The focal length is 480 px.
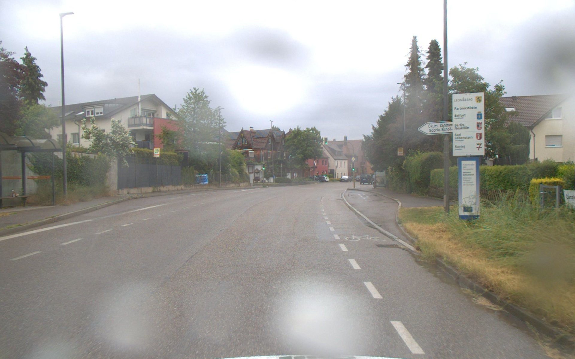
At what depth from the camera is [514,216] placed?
9494mm

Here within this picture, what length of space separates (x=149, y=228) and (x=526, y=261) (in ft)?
34.8

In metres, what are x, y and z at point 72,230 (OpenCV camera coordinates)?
(-5.98, 1.41, 13.17)

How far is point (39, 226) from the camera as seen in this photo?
13419 millimetres

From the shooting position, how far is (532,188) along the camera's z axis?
15.3 metres

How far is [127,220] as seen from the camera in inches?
659

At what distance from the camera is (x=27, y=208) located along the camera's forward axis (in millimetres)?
20000

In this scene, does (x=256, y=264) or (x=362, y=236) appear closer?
(x=256, y=264)

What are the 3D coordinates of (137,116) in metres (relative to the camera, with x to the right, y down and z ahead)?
(-18.83, -6.91, 58.68)

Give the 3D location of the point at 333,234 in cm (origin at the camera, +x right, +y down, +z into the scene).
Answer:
(113, 152, 1339)

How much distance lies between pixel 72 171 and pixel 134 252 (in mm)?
17163

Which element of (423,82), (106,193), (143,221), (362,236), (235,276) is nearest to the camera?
(235,276)

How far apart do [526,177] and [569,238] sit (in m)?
9.53

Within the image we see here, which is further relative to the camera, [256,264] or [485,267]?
[256,264]

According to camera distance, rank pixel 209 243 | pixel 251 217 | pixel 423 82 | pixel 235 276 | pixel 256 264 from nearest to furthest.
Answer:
1. pixel 235 276
2. pixel 256 264
3. pixel 209 243
4. pixel 251 217
5. pixel 423 82

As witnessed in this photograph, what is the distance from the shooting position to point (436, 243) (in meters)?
9.39

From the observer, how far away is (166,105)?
6407 cm

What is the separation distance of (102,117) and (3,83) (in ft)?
131

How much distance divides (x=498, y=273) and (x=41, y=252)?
27.3ft

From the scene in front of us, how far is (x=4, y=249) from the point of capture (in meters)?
9.90

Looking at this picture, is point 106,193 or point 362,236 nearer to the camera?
point 362,236

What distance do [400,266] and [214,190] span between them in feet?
131

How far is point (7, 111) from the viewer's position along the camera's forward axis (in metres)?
19.1
